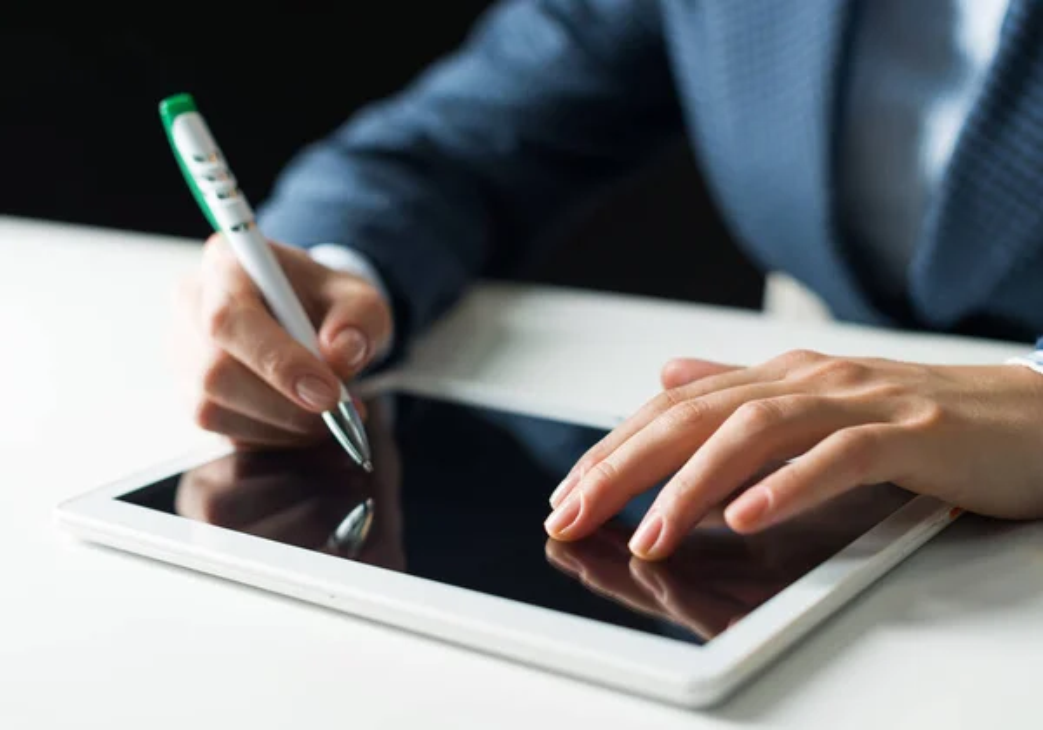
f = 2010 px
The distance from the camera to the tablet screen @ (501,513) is 61.1 cm.
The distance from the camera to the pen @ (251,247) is 71.1 cm.
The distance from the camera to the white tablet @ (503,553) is 57.6 cm.
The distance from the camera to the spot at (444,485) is 64.0 cm.
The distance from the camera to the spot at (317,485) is 64.5 cm.
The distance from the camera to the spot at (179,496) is 62.6 cm.
